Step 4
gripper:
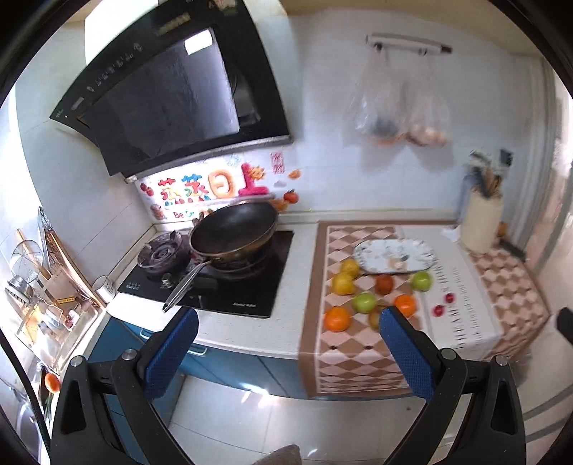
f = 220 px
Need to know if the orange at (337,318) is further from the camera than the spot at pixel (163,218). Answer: nope
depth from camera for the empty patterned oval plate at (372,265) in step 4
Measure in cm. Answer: 63.3 cm
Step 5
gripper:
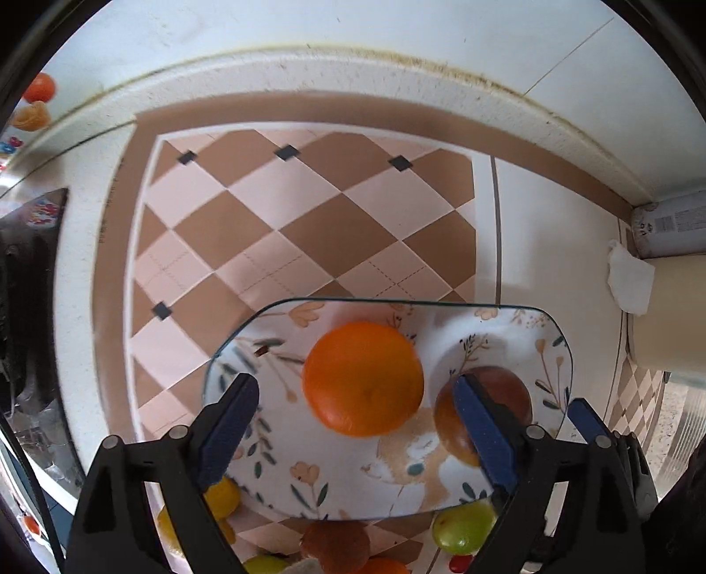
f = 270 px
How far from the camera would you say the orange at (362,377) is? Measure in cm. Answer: 12.0 cm
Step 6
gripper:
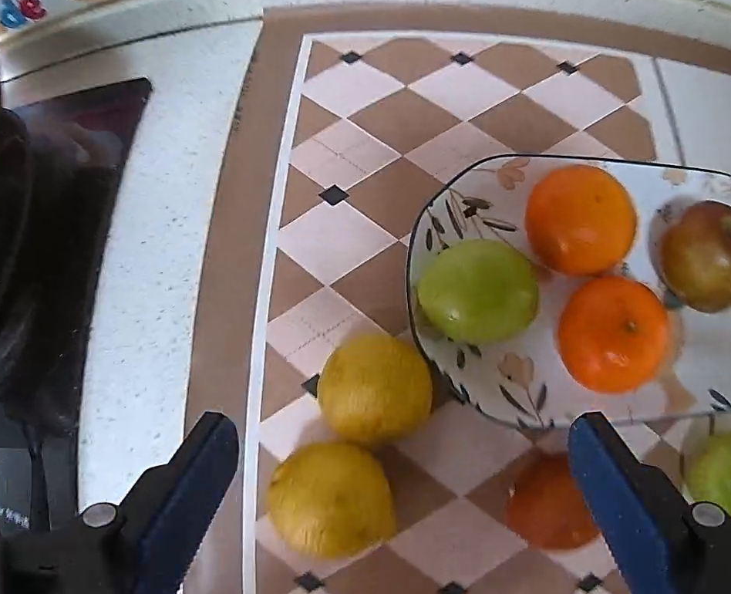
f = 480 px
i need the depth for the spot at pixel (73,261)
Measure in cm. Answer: 30.9 cm
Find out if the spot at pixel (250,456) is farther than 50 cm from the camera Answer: nope
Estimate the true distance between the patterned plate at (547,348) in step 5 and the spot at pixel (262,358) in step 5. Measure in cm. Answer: 21.1 cm
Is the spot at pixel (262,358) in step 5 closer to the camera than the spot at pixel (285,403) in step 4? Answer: yep
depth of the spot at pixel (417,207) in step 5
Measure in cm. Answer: 18.2 cm
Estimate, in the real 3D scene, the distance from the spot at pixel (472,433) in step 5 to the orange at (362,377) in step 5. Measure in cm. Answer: 5.5 cm
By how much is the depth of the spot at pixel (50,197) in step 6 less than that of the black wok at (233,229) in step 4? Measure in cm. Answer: 45.7 cm
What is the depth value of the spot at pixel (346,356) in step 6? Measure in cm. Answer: 22.7 cm
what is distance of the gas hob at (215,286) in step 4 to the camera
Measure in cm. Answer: 67.1 cm
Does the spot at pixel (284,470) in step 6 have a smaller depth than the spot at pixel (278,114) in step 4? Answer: yep
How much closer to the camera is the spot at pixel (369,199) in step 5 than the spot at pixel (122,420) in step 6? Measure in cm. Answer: 10.2 cm
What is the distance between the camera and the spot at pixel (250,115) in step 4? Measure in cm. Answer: 57.4 cm
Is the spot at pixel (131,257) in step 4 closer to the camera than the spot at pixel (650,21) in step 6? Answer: nope
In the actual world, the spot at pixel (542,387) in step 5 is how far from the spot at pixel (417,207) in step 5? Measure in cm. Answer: 18.2 cm
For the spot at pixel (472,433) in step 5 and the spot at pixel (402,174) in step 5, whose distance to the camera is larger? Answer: the spot at pixel (402,174) in step 5
